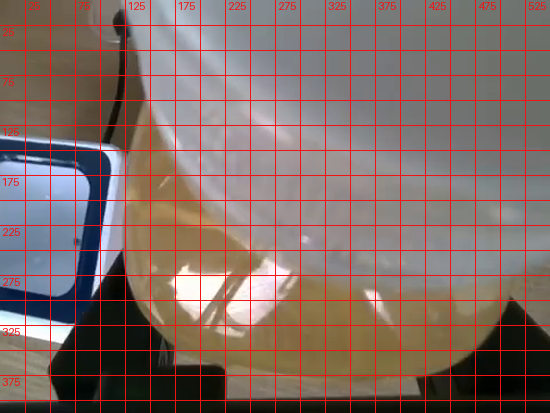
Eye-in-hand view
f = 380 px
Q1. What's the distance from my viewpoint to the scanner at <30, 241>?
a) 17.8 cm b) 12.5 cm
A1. a

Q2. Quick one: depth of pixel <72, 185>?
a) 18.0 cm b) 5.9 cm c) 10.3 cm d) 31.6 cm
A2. a

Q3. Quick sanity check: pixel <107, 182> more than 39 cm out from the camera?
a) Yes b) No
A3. b

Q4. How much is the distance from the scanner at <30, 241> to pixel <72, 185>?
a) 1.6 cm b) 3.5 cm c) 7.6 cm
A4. b

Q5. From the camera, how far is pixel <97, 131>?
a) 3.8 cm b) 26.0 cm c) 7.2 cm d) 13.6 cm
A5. b

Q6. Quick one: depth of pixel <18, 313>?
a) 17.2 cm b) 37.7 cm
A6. a

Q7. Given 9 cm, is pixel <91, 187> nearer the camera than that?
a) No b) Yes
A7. a

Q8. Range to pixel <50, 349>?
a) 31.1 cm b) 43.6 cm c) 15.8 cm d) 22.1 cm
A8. d

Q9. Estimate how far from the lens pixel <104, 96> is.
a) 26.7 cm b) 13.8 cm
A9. a

